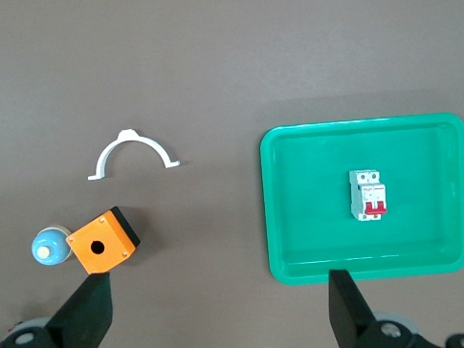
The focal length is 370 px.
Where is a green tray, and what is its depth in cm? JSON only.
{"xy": [417, 151], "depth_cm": 61.2}
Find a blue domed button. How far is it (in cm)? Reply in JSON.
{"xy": [52, 250], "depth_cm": 59.3}
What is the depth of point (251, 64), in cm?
60.5
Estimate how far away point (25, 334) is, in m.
0.10
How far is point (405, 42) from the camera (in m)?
0.60
